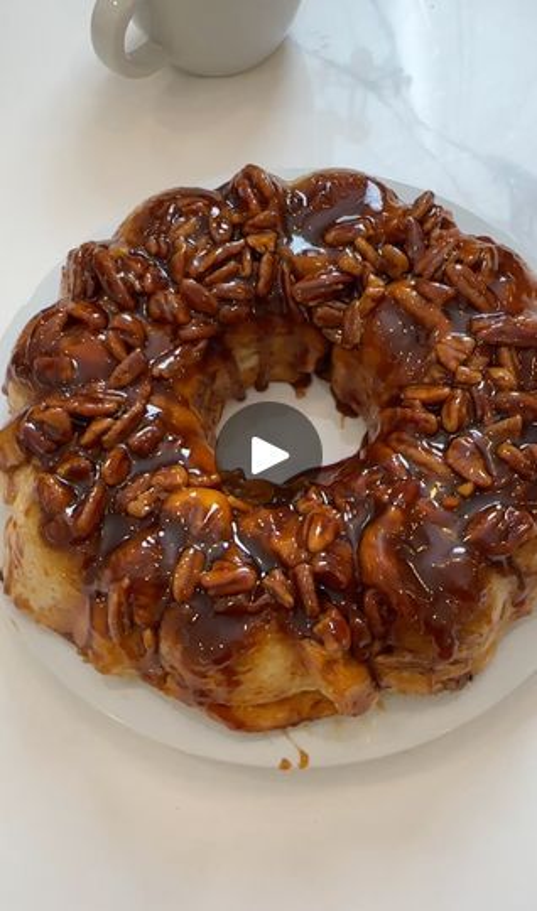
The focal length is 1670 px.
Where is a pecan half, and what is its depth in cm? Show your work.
Pixel: (188, 574)
Edges: (179, 603), (195, 547)
Apparent size = √((195 − 179)² + (603 − 547)²) = 58 px
Real size ≈ 2.7 cm
Distance = focal length × real size ÷ apparent size = 1670 × 2.7 ÷ 58 = 77.7 cm
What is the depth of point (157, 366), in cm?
83.4
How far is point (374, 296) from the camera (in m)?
0.840
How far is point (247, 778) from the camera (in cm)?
85.0
